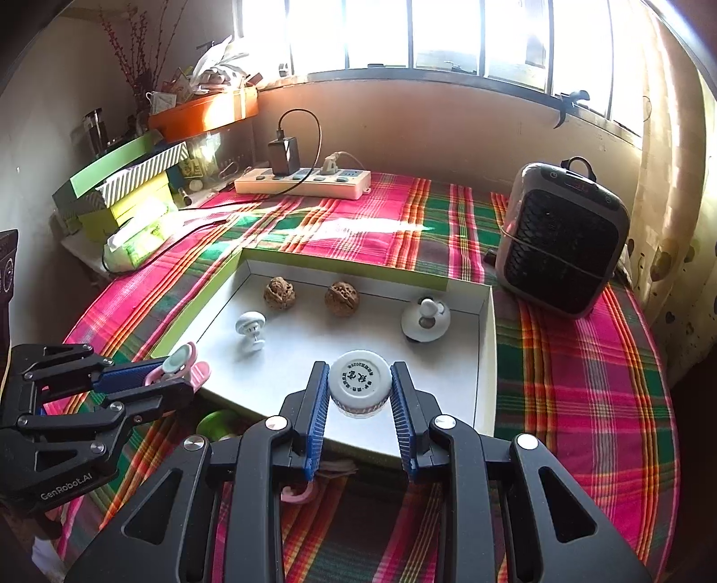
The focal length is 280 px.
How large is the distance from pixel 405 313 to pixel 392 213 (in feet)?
0.661

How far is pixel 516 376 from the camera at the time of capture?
185mm

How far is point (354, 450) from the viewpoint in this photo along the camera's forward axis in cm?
13.3

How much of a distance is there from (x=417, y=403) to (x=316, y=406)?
0.035 m

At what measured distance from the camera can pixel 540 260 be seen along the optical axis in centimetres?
20.1

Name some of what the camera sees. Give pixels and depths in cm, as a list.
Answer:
- power strip (308, 185): 41.5 cm
- white mushroom-shaped hook (250, 330): 20.9 cm
- small white round bottle (360, 385): 10.7 cm
- pink clip (182, 361): 12.8 cm
- small heater (563, 240): 17.8 cm

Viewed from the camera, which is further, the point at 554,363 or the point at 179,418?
the point at 554,363

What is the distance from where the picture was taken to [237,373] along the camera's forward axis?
0.198 metres

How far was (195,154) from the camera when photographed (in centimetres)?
47.7

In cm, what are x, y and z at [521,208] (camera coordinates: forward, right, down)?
(19.4, 13.9, -7.8)

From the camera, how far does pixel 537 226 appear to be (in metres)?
0.190

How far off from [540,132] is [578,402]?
0.476m

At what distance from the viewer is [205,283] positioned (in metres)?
0.282

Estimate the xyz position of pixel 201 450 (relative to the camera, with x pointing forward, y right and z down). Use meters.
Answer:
(0.061, -0.044, 0.043)

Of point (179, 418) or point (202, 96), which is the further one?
point (202, 96)

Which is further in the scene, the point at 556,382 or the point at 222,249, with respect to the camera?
the point at 222,249

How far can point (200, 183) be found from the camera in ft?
1.711

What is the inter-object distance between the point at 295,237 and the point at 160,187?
356 mm
